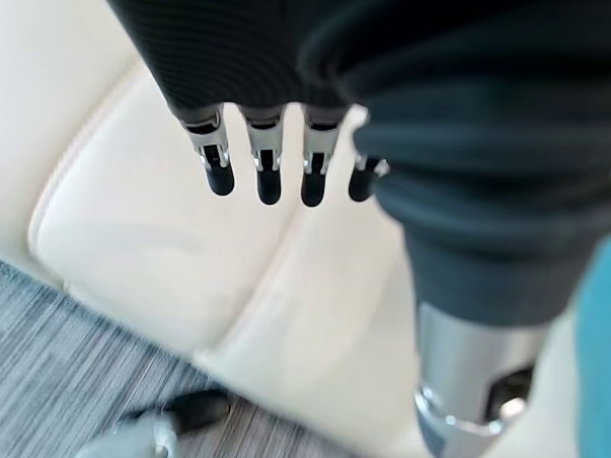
Compare the depth of pixel (63, 152) and pixel (49, 351); which is closer to the camera?
pixel (63, 152)
Work out which of pixel (21, 349) and pixel (6, 50) is closer to the camera.
pixel (6, 50)
Tell me the distance between pixel (63, 152) and pixel (21, 349). Use centimeters. Just the number.
44.6
distance pixel (119, 414) and pixel (49, 351)
Use centimeters. Just the number.
15.5
Is pixel (62, 353) or is pixel (273, 123) the farther one from the camera?
pixel (62, 353)
How far back from the lens is pixel (119, 414) in centimeters? Just the number.
52.6
How far do you reckon pixel (62, 353) is from pixel (273, 123) in centimeters? Just the number.
62.1
